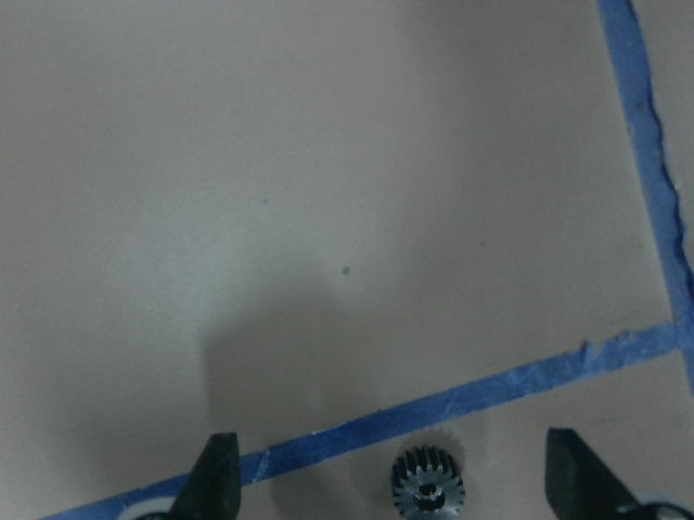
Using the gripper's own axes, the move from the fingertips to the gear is 0.011 meters to the right, 0.008 meters down and 0.008 meters back.
